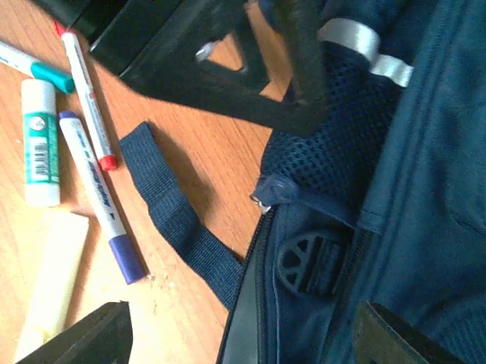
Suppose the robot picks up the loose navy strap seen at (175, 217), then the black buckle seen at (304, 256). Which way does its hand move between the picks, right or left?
Right
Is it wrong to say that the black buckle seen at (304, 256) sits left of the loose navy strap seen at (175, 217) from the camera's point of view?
Yes
